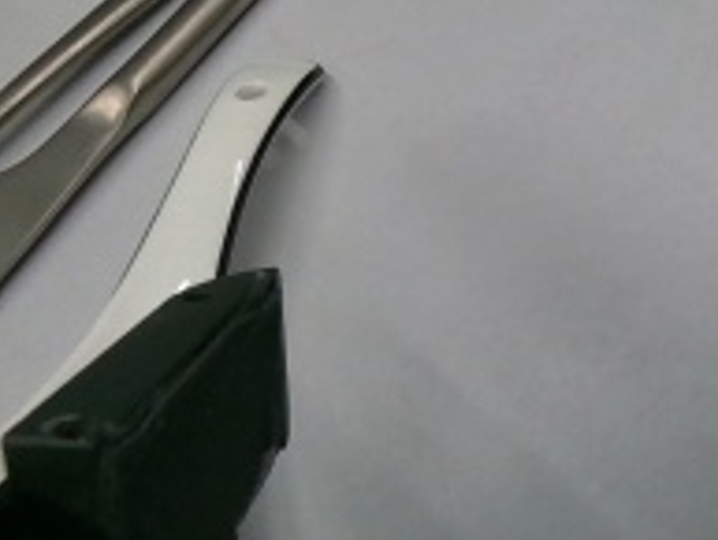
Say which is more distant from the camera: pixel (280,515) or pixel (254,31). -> pixel (254,31)
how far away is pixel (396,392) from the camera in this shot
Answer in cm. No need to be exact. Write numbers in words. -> thirteen centimetres
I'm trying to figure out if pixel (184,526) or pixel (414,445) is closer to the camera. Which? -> pixel (184,526)
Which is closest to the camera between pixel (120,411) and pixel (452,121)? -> pixel (120,411)
